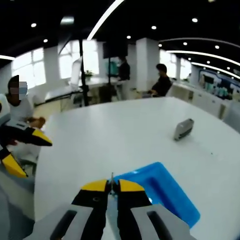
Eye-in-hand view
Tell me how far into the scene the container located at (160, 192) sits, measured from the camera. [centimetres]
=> The container located at (160, 192) sits about 19.0 cm away.
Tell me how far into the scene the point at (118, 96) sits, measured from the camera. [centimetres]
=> The point at (118, 96) sits about 217.0 cm away.
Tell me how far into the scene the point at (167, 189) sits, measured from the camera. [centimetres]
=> The point at (167, 189) sits about 17.8 cm away.
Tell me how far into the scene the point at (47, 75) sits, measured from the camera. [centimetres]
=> The point at (47, 75) sits about 293.9 cm away.
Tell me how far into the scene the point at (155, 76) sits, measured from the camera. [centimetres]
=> The point at (155, 76) sits about 358.0 cm away.
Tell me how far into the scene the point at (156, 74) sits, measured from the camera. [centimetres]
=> The point at (156, 74) sits about 357.0 cm away.
